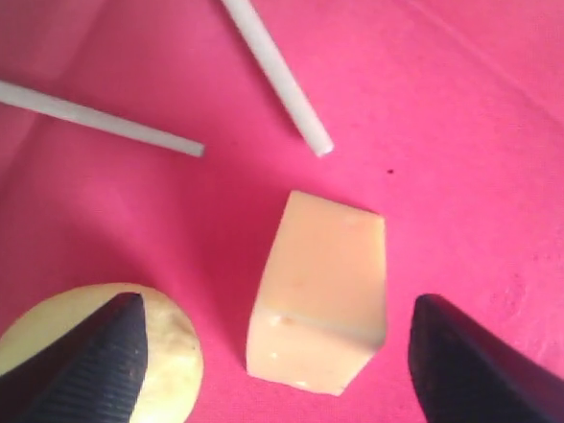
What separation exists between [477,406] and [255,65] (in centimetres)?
10.8

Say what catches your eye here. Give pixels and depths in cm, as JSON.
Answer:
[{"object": "cheese wedge", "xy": [321, 286], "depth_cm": 12.5}, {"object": "lemon", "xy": [172, 362], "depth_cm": 14.0}]

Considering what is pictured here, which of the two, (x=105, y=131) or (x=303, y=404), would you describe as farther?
(x=303, y=404)

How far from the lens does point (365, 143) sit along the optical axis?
0.150 metres

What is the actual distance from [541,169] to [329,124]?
0.217 feet

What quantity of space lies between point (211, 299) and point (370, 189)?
0.068 meters

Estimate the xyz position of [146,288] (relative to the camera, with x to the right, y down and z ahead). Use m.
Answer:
(-0.045, 0.026, 0.158)

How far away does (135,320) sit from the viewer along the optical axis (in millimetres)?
110

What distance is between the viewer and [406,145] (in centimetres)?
14.9

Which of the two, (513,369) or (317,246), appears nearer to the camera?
(513,369)

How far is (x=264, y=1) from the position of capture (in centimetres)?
14.1

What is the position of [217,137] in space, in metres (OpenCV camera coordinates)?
(-0.021, -0.024, 0.153)

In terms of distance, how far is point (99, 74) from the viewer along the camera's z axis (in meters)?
0.151

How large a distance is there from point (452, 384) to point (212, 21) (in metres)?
0.118

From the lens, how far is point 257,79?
147mm

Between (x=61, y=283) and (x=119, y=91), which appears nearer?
(x=119, y=91)

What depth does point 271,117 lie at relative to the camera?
5.90 inches

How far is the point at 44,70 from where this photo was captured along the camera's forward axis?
15.2cm
